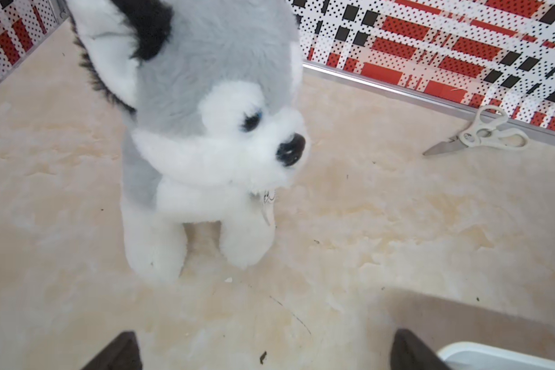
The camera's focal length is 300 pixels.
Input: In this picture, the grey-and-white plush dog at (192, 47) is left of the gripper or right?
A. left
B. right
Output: A
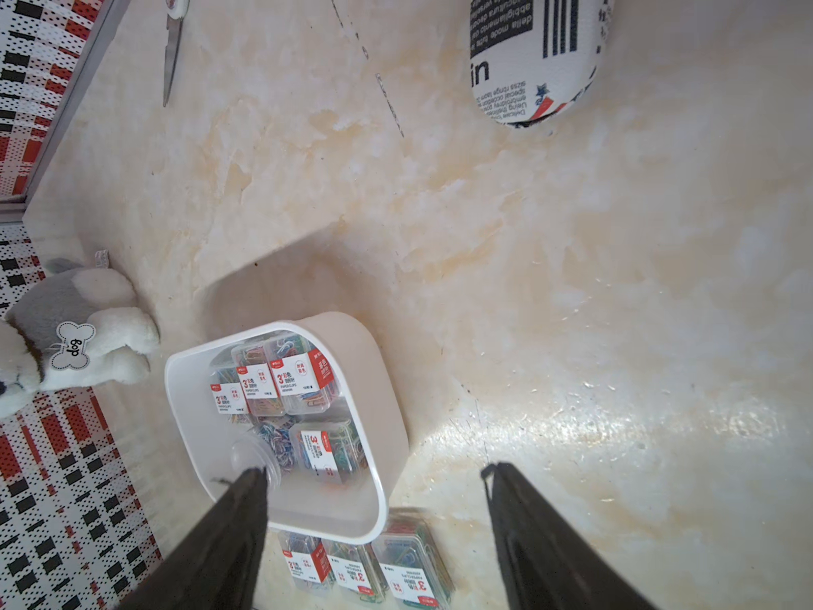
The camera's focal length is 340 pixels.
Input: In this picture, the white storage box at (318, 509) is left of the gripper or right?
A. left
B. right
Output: A
